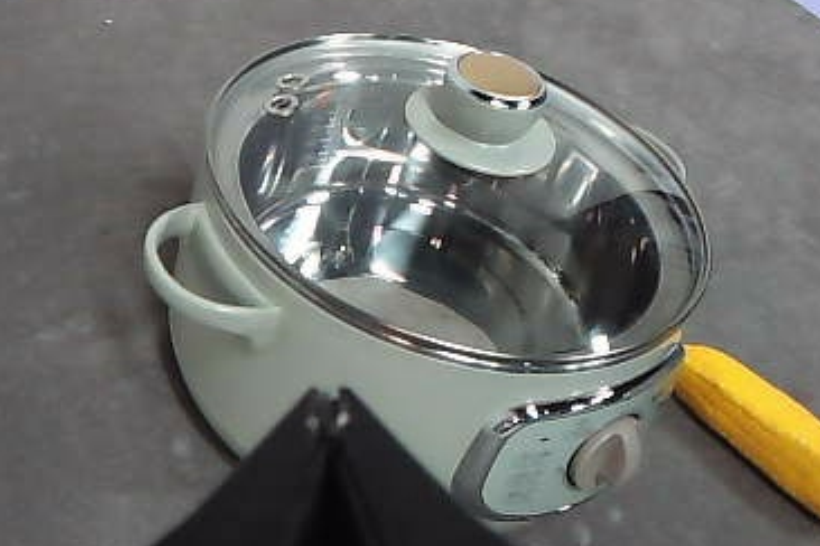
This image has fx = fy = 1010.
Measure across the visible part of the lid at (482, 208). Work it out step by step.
Physical size: about 23.5 cm
Opposite edges: (209, 140), (706, 264)
Size in the image = sqrt((706 - 209)^2 + (264 - 140)^2) = 512 px
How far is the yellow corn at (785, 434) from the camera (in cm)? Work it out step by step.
Physical size: about 3.9 cm
Opposite edges: (762, 469), (804, 408)
Size in the image = sqrt((804 - 762)^2 + (469 - 408)^2) = 74 px
Depth = focal length * physical size / size in the image = 1010 * 3.9 / 74 = 53.2 cm
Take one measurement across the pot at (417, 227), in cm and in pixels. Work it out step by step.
Physical size: about 21.5 cm
Opposite edges: (187, 204), (680, 336)
Size in the image = sqrt((680 - 187)^2 + (336 - 204)^2) = 510 px
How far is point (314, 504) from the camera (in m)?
0.108
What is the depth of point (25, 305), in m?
0.540
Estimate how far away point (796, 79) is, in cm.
94.0
